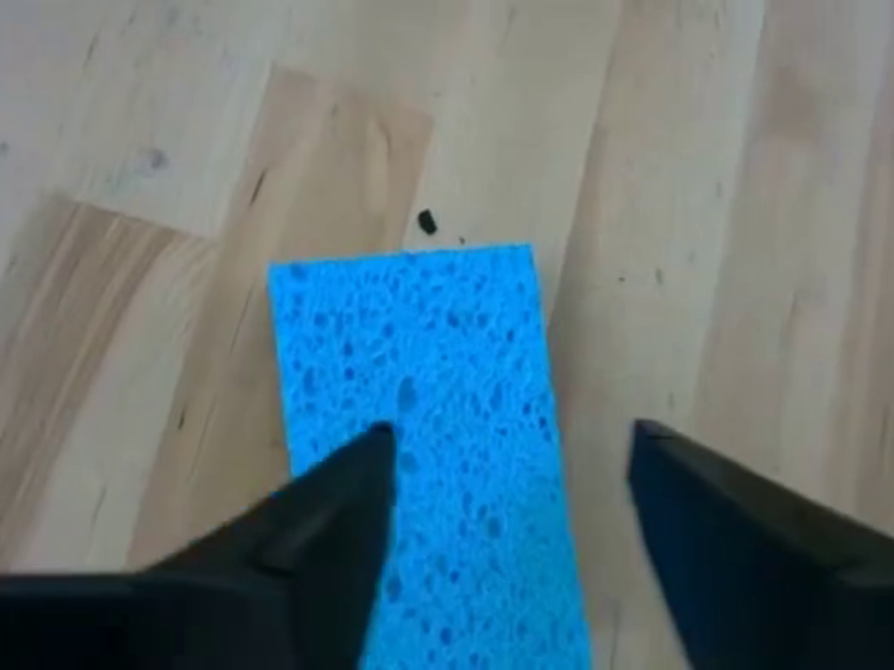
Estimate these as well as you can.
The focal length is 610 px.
The side of the gripper that the blue sponge is on is the left.
The approach depth from the fingertips to the blue sponge is about 1 inch.
